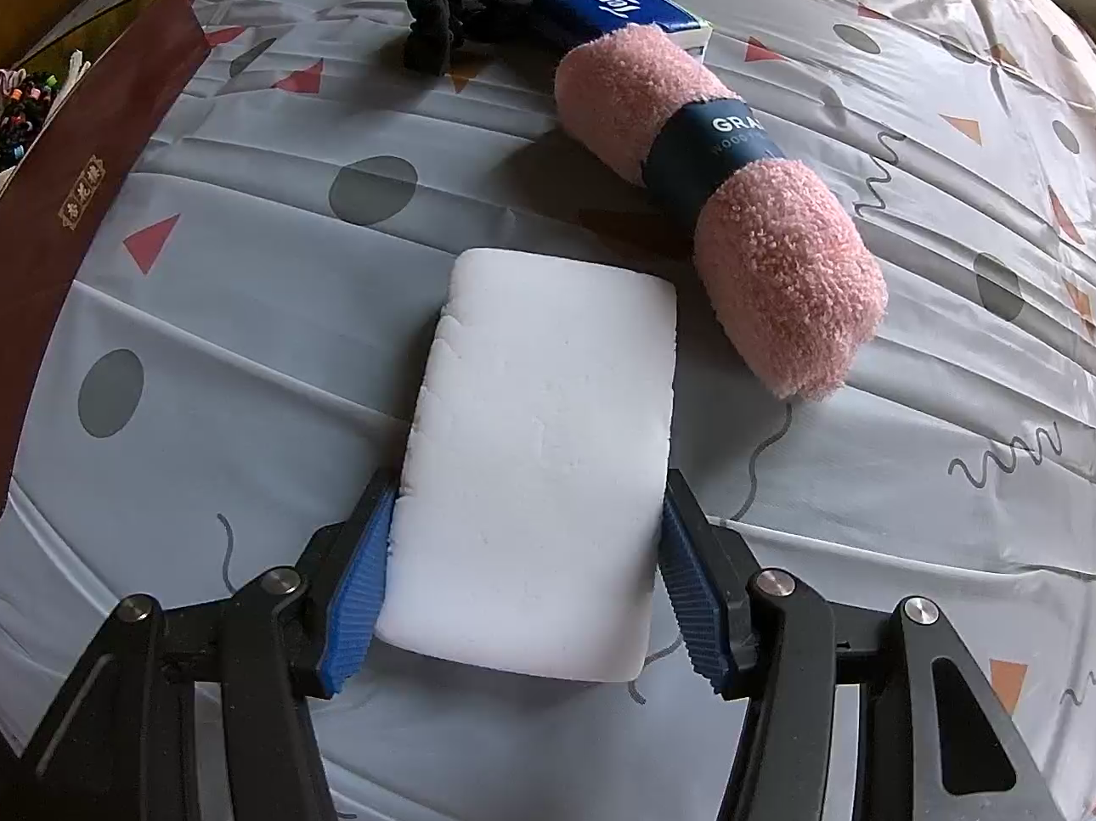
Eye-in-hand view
the white sponge at (522, 553) depth value: 9.9 cm.
the white sponge at (522, 553) width, estimated: 5.5 cm.
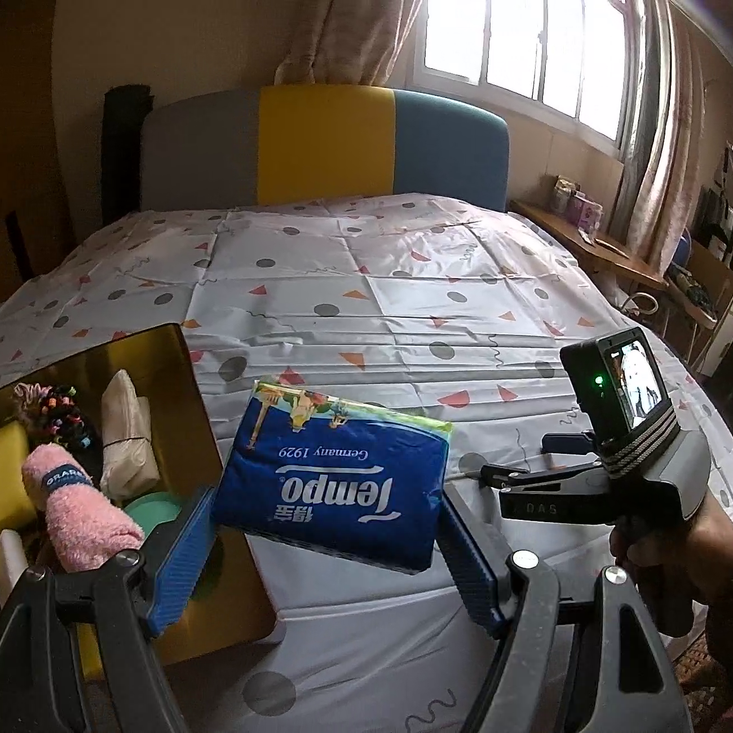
the gold tray at (236, 612) depth value: 17.8 cm.
the blue Tempo tissue pack at (324, 474) width, estimated: 7.0 cm.
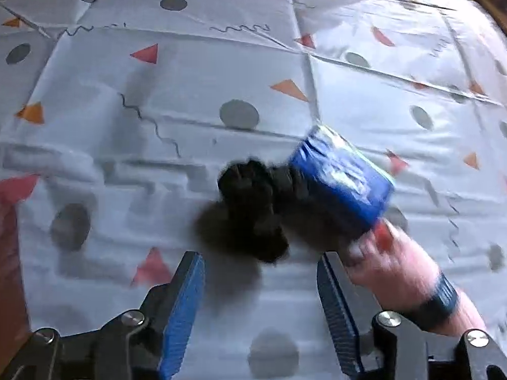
the blue Tempo tissue pack at (346, 184) depth value: 19.6 cm.
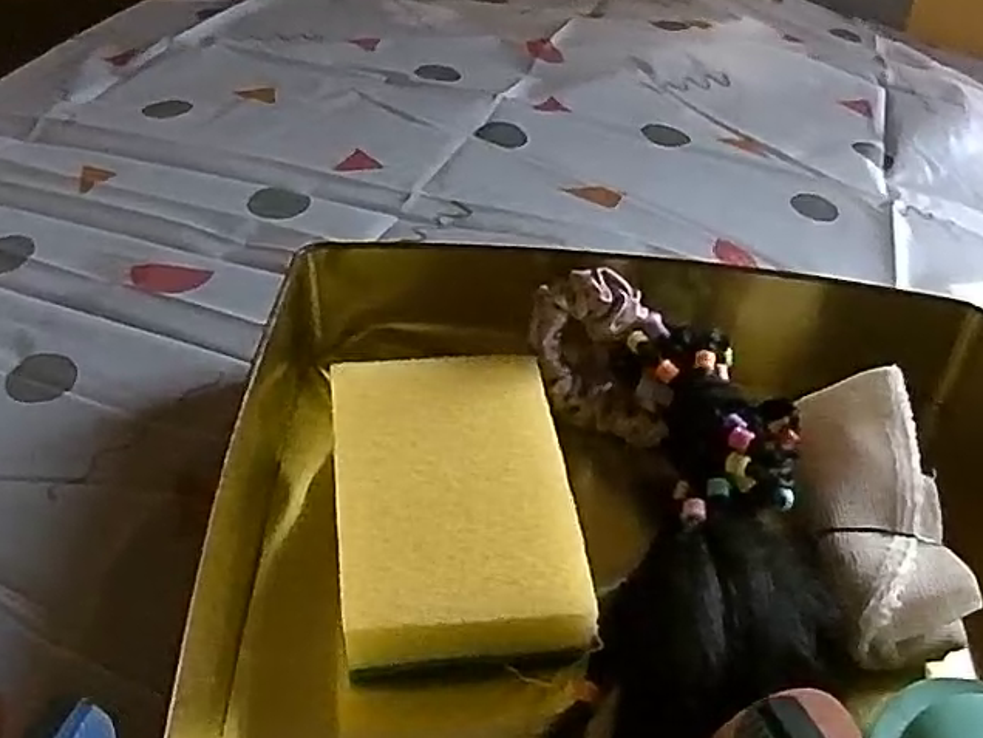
the yellow rectangular foam sponge at (462, 559) depth value: 26.1 cm.
